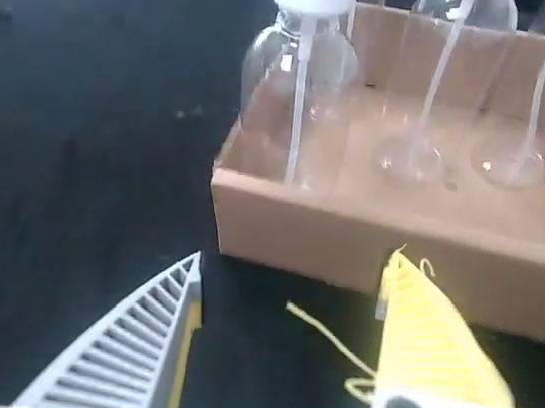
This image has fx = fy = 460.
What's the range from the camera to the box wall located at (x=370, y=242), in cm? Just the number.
17.8
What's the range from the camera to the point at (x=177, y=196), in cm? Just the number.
24.0
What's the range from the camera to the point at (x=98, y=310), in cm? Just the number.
19.6
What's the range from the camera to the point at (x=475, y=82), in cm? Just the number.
19.1
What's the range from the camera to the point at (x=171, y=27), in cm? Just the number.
35.5
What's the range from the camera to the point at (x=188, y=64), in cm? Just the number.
32.2
